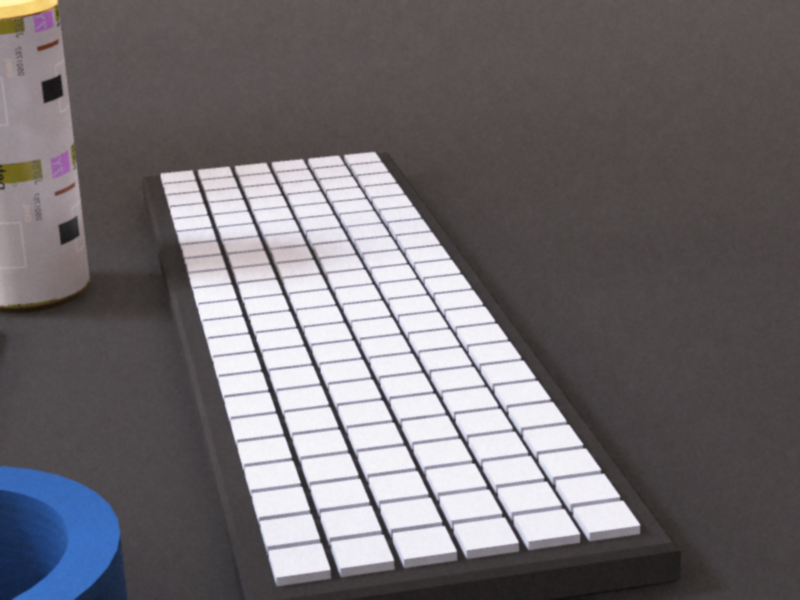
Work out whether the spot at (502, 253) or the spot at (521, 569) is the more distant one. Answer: the spot at (502, 253)
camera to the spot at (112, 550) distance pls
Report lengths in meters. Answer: 0.461 m
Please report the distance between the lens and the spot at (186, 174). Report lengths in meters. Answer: 0.881 m
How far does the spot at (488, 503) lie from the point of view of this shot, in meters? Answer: 0.542 m
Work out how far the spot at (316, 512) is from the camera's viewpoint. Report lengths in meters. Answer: 0.547 m
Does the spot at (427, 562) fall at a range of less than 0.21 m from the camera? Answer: no
